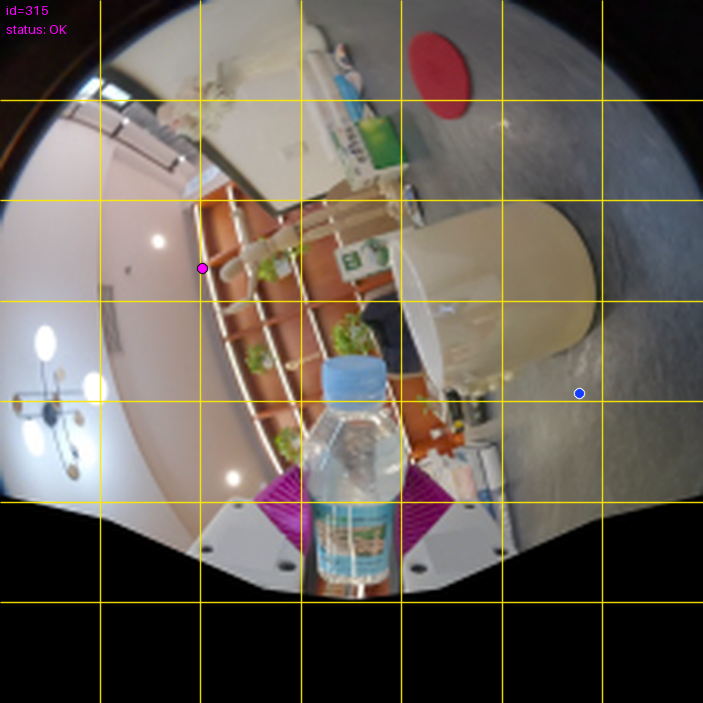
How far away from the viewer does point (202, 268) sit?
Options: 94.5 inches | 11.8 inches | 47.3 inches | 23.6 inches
94.5 inches
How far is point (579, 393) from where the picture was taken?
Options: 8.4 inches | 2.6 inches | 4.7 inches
4.7 inches
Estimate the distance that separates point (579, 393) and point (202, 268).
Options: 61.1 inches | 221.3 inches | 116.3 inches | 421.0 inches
116.3 inches
